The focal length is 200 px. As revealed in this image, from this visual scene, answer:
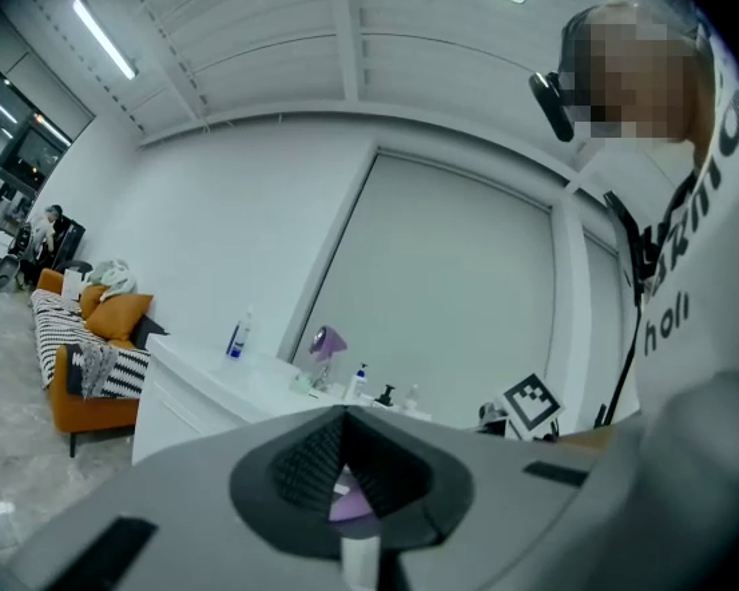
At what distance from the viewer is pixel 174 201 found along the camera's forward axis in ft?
4.068

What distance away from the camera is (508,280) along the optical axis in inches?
46.80

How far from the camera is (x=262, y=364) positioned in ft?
2.717

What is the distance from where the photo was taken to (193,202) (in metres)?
1.211

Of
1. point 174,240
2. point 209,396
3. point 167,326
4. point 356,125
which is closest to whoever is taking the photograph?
point 209,396

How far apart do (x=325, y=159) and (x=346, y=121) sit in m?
0.575

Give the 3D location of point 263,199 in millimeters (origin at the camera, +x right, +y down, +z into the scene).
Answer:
(-688, -650, 1171)

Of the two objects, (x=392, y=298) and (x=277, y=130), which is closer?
(x=392, y=298)

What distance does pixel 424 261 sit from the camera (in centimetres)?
122.0

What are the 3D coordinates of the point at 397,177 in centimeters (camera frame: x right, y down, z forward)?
(22.5, -89.6, 142.3)

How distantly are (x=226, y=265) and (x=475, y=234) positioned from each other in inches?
62.97

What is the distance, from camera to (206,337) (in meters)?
0.899

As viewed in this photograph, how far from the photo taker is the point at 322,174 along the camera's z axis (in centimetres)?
122.3

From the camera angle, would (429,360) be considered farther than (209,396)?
Yes

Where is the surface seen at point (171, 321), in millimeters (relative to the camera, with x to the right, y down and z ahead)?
(-1243, 152, 922)

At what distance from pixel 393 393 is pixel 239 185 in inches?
69.23

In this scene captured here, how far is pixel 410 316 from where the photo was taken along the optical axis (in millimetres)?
1124

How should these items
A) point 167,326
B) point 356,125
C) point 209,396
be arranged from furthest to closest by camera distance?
point 356,125
point 167,326
point 209,396

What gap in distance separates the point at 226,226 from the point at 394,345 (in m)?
1.312

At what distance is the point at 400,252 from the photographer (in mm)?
1238

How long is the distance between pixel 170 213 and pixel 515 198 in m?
2.877

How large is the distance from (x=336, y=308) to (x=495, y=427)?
3.320 feet
